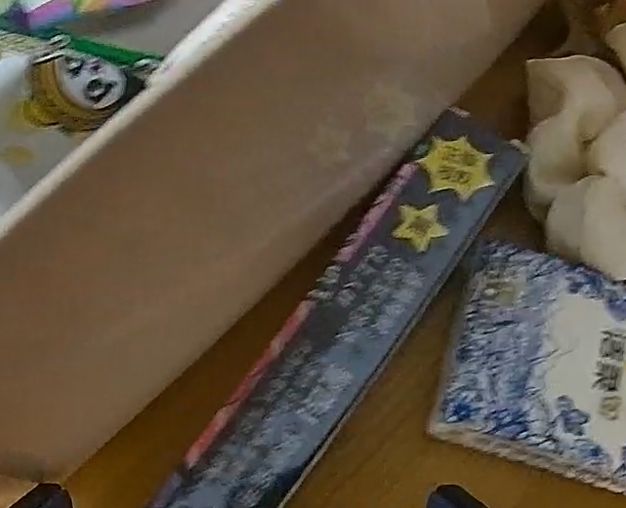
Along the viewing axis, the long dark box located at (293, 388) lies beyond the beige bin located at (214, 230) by 4.2 cm.
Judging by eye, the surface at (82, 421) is 13.9 cm from the camera.
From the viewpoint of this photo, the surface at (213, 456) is 15.5 cm away.
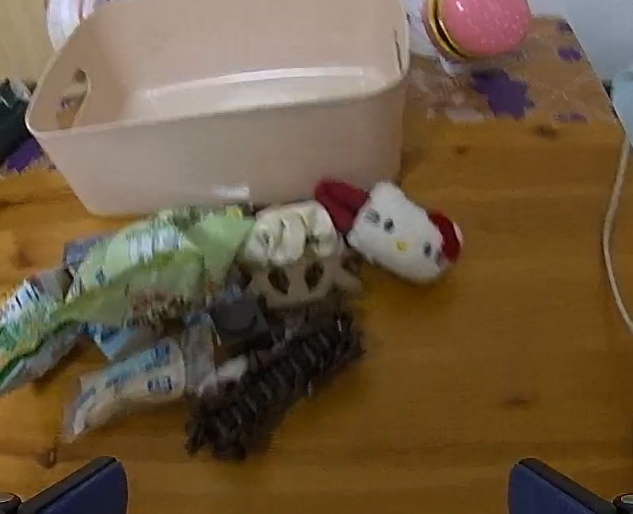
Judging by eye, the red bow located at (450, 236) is 41.1 cm from the camera.
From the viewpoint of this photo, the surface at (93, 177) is 44.8 cm away.
